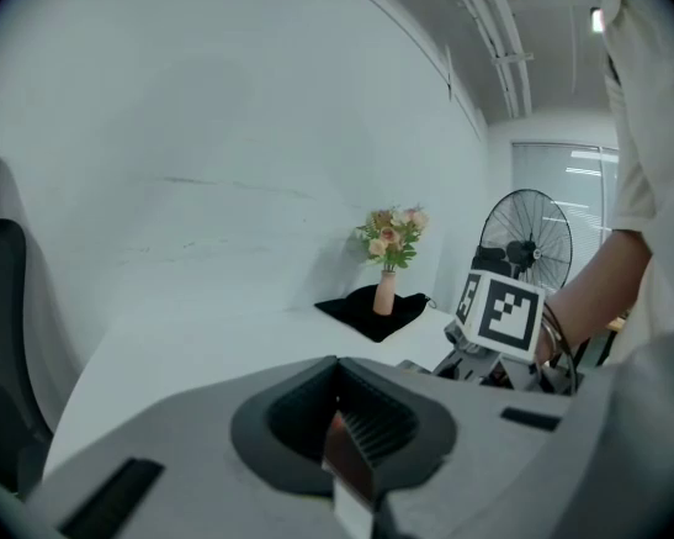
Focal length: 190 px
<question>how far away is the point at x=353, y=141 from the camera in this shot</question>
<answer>I'd estimate 50.8 cm.</answer>
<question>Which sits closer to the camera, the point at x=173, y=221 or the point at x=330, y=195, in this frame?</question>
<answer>It looks like the point at x=173, y=221 is nearer.</answer>
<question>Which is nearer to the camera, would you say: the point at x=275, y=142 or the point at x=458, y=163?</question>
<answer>The point at x=275, y=142 sits closer.</answer>
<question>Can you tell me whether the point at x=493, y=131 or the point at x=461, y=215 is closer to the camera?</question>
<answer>the point at x=461, y=215</answer>
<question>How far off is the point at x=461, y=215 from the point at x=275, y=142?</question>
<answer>About 138.5 cm, straight-line.</answer>
